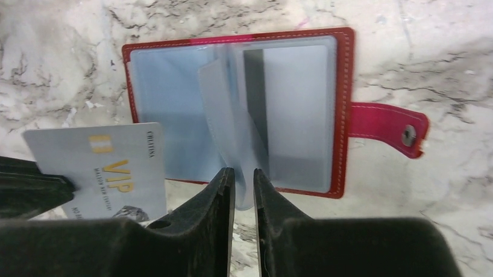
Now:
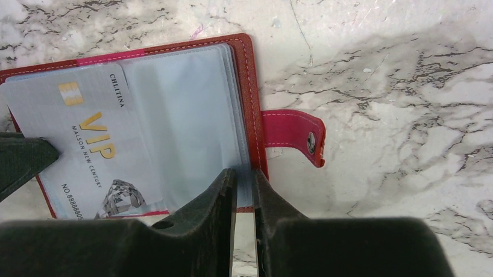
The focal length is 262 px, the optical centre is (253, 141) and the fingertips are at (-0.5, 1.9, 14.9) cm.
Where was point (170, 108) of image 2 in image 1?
[268, 90]
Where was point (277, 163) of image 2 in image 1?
[356, 154]
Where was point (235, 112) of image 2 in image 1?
[327, 101]
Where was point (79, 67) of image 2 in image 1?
[191, 46]
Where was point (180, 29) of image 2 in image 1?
[286, 19]
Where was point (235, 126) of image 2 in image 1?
[325, 114]
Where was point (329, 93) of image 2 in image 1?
[424, 91]
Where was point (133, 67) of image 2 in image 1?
[241, 51]
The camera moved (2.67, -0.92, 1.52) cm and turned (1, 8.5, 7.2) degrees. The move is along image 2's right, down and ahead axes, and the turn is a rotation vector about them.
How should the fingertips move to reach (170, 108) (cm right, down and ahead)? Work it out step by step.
In image 1: (268, 90)
Lens distortion: small
Corrected for the turn = (268, 90) rotated by (-1, -8.5, -7.2) degrees = (223, 95)
Shift in x = 223 - 170 = 53 px
Pixels from centre = 223 - 253 = -30 px
Depth = (focal length × move right - pixels from centre × move ahead) / shift = (262 × 2.67 - (-30) × 1.52) / 53 = (699.54 - (-45.6)) / 53 = 745.14 / 53 = 14.1 cm
Right of the camera = (x - centre x) × depth / focal length = (170 - 253) × 14.1 / 262 = -4.5 cm
Down from the camera = (y - centre y) × depth / focal length = (108 - 141) × 14.1 / 262 = -1.8 cm
From the fingertips = (right, down, depth) - fingertips = (-4.5, -1.8, 14.1) - (-0.5, 1.9, 14.9) = (-4.0, -3.7, -0.8) cm
Would closing now pinch that exact spot? no
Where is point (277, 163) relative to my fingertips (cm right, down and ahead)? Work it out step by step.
In image 1: (356, 154)
Lens distortion: small
Corrected for the turn = (356, 154) rotated by (-1, -8.5, -7.2) degrees = (314, 148)
Shift in x = 314 - 277 = 37 px
Pixels from centre = 314 - 253 = 61 px
Depth = (focal length × move right - pixels from centre × move ahead) / shift = (262 × 2.67 - 61 × 1.52) / 37 = (699.54 - 92.72) / 37 = 606.82 / 37 = 16.4 cm
Right of the camera = (x - centre x) × depth / focal length = (277 - 253) × 16.4 / 262 = 1.5 cm
Down from the camera = (y - centre y) × depth / focal length = (163 - 141) × 16.4 / 262 = 1.4 cm
From the fingertips = (right, down, depth) - fingertips = (1.5, 1.4, 16.4) - (-0.5, 1.9, 14.9) = (2.0, -0.5, 1.5) cm
Would closing now pinch that exact spot? maybe
